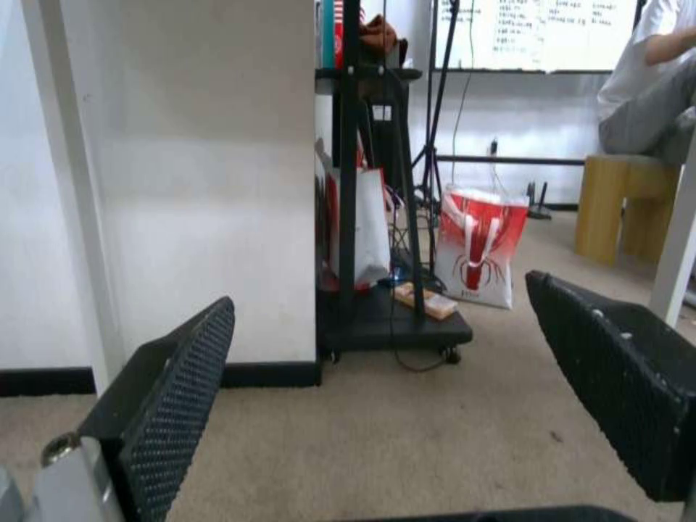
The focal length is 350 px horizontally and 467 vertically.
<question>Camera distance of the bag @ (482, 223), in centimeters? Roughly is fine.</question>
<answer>The camera is 124 cm from the bag @ (482, 223).</answer>
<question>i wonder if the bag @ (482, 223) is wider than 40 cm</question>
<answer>no</answer>
